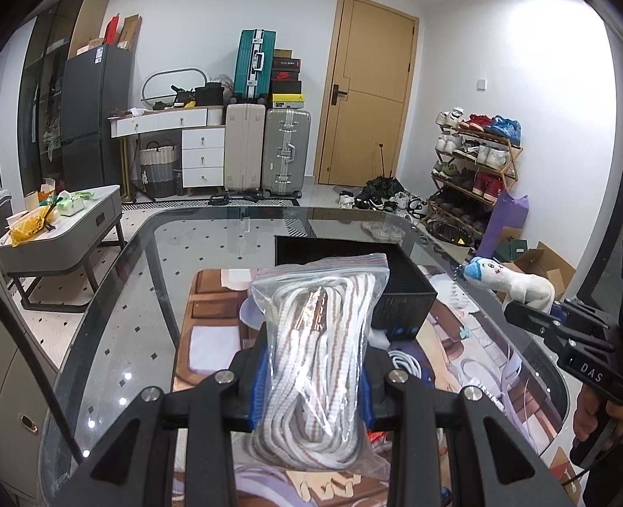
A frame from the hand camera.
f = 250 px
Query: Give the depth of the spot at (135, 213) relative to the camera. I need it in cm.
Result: 153.3 cm
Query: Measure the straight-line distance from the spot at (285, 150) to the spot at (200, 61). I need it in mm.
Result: 1203 mm
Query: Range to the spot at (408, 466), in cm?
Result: 4.1 cm
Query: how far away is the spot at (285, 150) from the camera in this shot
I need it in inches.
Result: 71.8 in
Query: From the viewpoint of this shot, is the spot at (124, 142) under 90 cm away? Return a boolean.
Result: false
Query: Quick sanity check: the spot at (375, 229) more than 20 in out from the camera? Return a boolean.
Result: true
